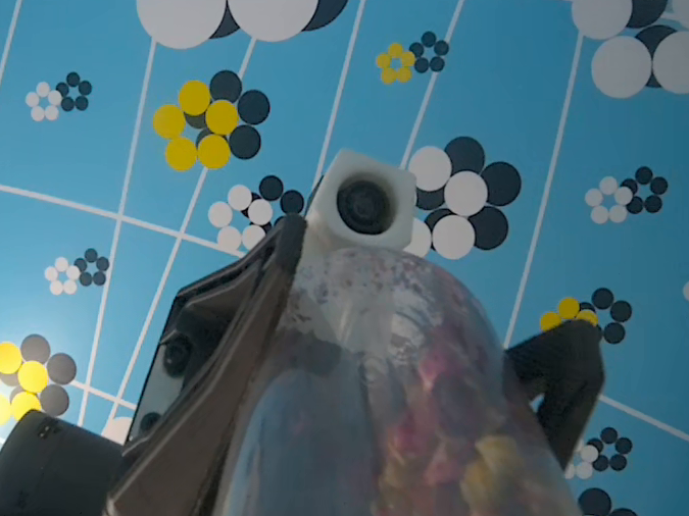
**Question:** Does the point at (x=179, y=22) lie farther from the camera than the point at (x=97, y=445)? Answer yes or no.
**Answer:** Yes

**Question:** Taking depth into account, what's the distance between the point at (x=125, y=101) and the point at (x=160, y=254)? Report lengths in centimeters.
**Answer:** About 13.1 cm, straight-line.

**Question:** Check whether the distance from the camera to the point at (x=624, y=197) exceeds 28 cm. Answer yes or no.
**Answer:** Yes

